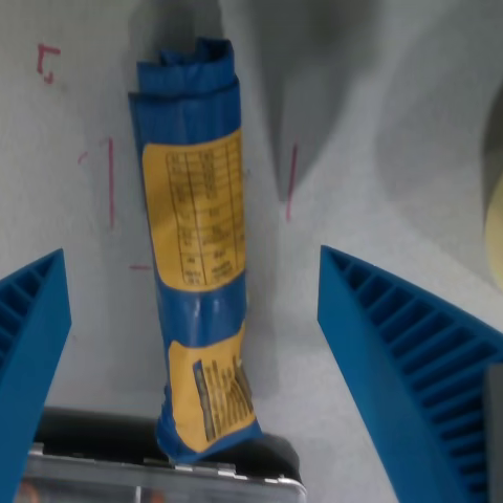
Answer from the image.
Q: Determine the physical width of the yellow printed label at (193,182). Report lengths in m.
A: 0.03 m
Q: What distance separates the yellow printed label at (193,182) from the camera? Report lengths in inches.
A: 7 in
